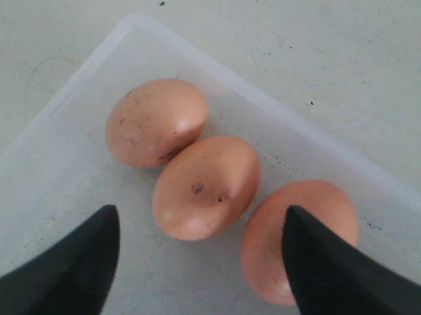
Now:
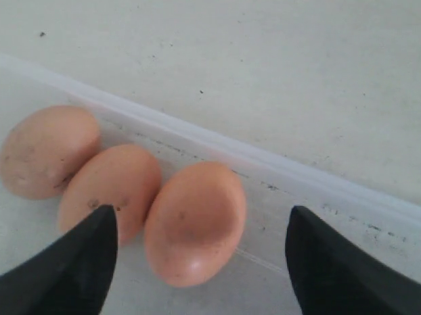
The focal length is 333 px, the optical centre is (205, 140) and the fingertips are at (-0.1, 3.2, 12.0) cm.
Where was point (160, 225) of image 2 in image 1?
[265, 233]
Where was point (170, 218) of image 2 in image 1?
[276, 228]
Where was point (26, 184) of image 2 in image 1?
[135, 150]
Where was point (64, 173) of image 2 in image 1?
[172, 146]
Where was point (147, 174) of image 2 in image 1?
[253, 171]
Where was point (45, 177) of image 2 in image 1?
[154, 146]
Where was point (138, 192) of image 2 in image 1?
[241, 188]
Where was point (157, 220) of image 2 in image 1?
[262, 226]
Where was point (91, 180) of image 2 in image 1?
[197, 162]
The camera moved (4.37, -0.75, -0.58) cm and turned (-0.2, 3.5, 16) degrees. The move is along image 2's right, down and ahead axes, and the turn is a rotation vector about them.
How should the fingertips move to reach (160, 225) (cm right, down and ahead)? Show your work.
Same point in image 1: (265, 233)
Lens distortion: small
Corrected for the turn = (265, 233) rotated by (0.2, -3.5, -16) degrees = (267, 214)
Disparity in x = 267 - 160 = 107 px
Pixels from centre = 267 - 205 = 62 px
Depth = (focal length * move right - pixels from centre * move ahead) / disparity = (333 * 4.37 - 62 * (-0.58)) / 107 = (1455.21 - (-35.96)) / 107 = 1491.17 / 107 = 13.9 cm
Right of the camera = (x - centre x) * depth / focal length = (160 - 205) * 13.9 / 333 = -1.9 cm
Down from the camera = (y - centre y) * depth / focal length = (225 - 140) * 13.9 / 333 = 3.5 cm
From the fingertips = (right, down, depth) - fingertips = (-1.9, 3.5, 13.9) - (-0.1, 3.2, 12.0) = (-1.8, 0.3, 1.9) cm
Between the fingers? no
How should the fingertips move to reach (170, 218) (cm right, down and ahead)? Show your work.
Same point in image 1: (276, 228)
Lens distortion: small
Corrected for the turn = (276, 228) rotated by (0.2, -3.5, -16) degrees = (276, 206)
Disparity in x = 276 - 170 = 106 px
Pixels from centre = 276 - 205 = 71 px
Depth = (focal length * move right - pixels from centre * move ahead) / disparity = (333 * 4.37 - 71 * (-0.58)) / 106 = (1455.21 - (-41.18)) / 106 = 1496.39 / 106 = 14.1 cm
Right of the camera = (x - centre x) * depth / focal length = (170 - 205) * 14.1 / 333 = -1.5 cm
Down from the camera = (y - centre y) * depth / focal length = (218 - 140) * 14.1 / 333 = 3.3 cm
From the fingertips = (right, down, depth) - fingertips = (-1.5, 3.3, 14.1) - (-0.1, 3.2, 12.0) = (-1.4, 0.1, 2.1) cm
Between the fingers? no
